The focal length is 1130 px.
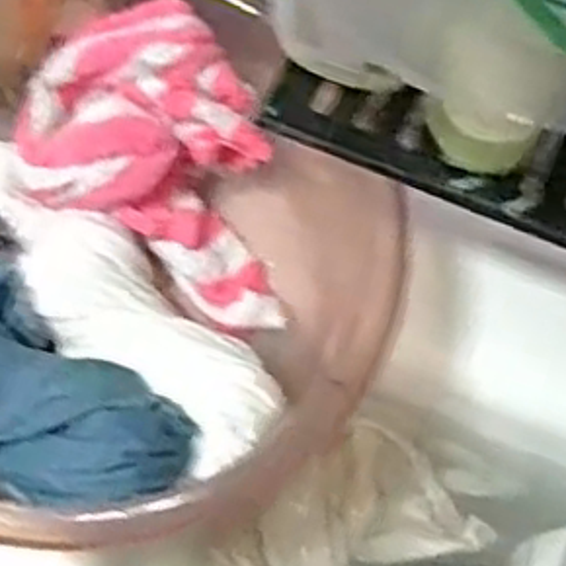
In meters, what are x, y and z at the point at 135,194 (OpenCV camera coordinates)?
(-0.085, -0.051, 0.643)

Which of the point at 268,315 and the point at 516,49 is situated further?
the point at 268,315

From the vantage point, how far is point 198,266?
671 millimetres

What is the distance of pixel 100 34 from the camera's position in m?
0.642

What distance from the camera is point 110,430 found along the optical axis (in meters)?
0.568

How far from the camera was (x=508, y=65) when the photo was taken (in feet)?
1.760

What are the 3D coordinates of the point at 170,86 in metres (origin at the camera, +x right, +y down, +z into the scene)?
(-0.064, -0.112, 0.639)

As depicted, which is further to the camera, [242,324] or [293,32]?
[242,324]

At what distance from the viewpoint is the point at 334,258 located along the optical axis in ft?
2.172

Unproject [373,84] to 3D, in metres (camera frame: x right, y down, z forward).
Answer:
(0.047, -0.103, 0.592)

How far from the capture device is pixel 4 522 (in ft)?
1.849

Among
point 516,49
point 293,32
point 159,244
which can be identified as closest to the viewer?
point 516,49

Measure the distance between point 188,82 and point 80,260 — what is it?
11.9 centimetres

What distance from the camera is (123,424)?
1.874 ft

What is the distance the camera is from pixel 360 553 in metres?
0.694

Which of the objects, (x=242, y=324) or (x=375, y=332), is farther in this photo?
(x=242, y=324)

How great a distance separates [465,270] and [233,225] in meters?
0.146

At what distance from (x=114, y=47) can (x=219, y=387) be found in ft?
0.672

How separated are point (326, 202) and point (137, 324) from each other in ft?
0.447

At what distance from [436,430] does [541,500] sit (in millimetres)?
75

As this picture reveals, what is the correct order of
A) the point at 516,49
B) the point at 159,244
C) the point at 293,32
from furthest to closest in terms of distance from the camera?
1. the point at 159,244
2. the point at 293,32
3. the point at 516,49

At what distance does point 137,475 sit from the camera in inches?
22.91

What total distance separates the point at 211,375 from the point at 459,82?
20.5 centimetres
